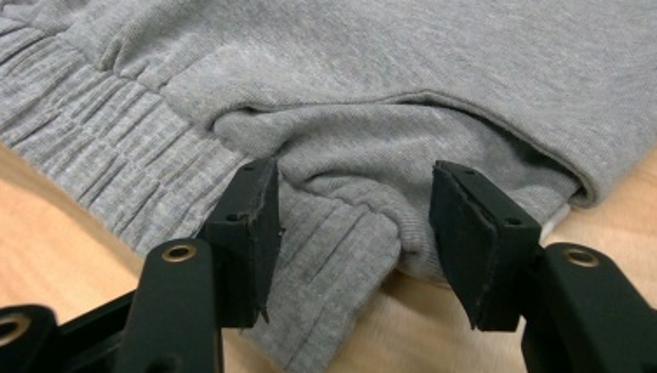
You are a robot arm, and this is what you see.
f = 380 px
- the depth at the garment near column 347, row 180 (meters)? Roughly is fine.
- approx. 0.10 m
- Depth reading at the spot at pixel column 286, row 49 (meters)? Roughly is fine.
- approx. 0.13 m
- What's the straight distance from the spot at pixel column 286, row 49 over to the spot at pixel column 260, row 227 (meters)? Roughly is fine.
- approx. 0.08 m
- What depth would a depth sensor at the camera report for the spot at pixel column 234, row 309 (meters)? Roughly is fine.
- approx. 0.07 m
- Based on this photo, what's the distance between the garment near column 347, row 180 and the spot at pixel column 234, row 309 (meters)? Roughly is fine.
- approx. 0.04 m
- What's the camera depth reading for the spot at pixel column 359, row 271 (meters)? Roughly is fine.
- approx. 0.09 m
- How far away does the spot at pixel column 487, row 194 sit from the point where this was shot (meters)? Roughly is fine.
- approx. 0.08 m
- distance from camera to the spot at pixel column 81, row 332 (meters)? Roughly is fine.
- approx. 0.06 m
